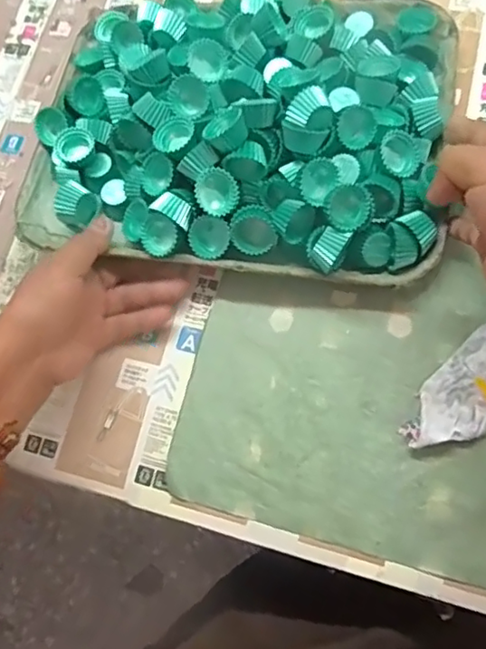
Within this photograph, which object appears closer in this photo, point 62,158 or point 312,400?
point 312,400

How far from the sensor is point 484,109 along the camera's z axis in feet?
1.52

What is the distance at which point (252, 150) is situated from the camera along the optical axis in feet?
1.37

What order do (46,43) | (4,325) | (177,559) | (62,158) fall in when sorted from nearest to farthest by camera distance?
(4,325) < (62,158) < (46,43) < (177,559)

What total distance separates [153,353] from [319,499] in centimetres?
16.7

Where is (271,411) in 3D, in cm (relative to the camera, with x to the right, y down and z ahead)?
(2.1, 6.3, 42.7)

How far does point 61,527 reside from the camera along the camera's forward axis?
48.42 inches

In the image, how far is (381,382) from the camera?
41.8 cm

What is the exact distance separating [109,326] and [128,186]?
112 millimetres

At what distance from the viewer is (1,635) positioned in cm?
119.3

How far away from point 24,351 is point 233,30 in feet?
0.99

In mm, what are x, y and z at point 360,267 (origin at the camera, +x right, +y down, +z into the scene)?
(87, -42, 425)

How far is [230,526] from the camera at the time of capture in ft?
1.37

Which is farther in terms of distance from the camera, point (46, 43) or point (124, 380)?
point (46, 43)

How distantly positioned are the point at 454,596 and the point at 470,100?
37.2 centimetres

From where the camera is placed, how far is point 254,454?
0.42m

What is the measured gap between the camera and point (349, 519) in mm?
396

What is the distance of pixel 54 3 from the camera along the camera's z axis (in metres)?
0.60

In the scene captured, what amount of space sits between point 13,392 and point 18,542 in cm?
98.6

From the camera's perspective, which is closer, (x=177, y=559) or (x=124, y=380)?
(x=124, y=380)

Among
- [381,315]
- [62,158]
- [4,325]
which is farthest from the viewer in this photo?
[62,158]

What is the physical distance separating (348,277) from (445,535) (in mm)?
184

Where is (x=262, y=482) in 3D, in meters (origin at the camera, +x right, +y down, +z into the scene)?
(0.014, 0.111, 0.416)
